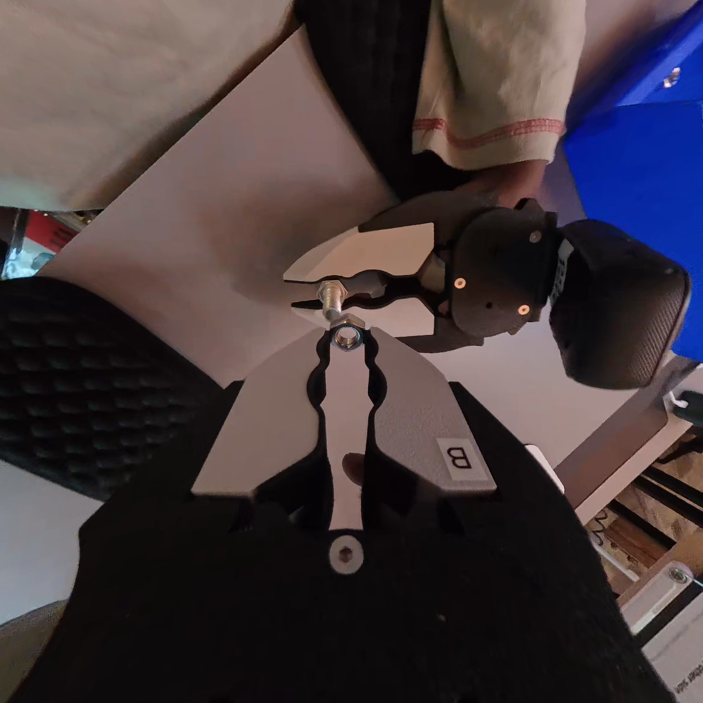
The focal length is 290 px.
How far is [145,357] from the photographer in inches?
8.00

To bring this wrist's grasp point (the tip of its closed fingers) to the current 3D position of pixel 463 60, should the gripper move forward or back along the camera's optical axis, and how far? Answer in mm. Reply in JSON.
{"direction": "forward", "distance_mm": 39}

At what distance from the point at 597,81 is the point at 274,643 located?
1.393 ft

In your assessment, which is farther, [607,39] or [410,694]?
[607,39]

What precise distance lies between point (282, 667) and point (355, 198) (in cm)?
25.2

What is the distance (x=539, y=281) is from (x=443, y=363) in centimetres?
15.7

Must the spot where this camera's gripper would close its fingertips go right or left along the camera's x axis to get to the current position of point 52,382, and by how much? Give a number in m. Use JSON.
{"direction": "left", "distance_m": 0.192}

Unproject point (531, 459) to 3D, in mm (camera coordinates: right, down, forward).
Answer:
(43, 26, 71)

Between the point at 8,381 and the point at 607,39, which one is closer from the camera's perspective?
the point at 8,381

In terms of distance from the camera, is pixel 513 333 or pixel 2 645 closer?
pixel 2 645

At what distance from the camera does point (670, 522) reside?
241.2 cm

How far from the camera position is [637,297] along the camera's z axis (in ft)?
0.28

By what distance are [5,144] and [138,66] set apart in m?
0.07

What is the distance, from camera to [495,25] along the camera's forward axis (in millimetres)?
166

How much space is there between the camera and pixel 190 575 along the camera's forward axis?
0.155 ft

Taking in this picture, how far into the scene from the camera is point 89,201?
195mm

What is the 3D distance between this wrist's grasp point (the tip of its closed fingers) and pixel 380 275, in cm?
9.3

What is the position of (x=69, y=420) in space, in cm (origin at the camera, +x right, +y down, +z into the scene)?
(-19.2, 4.7, 20.1)

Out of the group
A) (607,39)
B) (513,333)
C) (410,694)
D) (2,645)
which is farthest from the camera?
(607,39)

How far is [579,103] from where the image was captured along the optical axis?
264mm

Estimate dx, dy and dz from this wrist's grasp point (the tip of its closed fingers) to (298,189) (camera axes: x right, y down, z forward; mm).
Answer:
(-37, -111, 73)

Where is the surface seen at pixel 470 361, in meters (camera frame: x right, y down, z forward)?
(0.130, 0.011, 0.322)

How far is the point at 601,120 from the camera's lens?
0.23 meters

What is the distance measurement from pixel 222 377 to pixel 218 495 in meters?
0.20

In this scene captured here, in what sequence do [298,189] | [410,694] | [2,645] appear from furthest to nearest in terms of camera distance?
[298,189], [2,645], [410,694]

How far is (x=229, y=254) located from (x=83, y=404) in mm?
143

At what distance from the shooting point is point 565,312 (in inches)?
4.62
